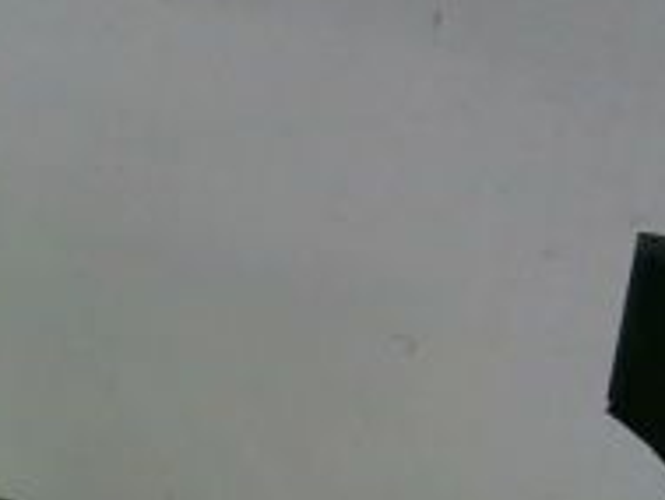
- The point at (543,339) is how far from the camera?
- 26.6 centimeters
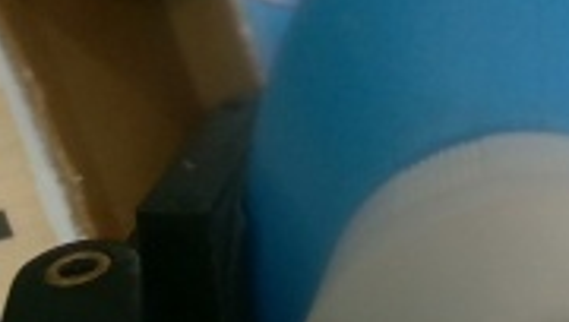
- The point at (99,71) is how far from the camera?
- 34.3 centimeters
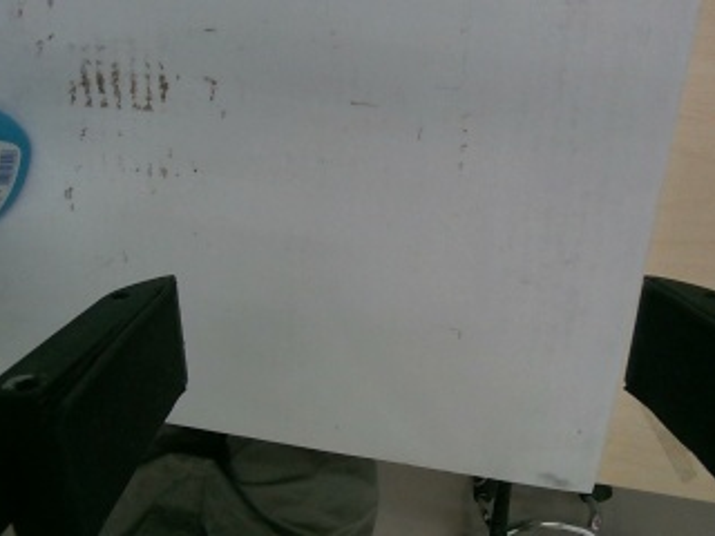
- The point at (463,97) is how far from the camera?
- 28.7 centimeters
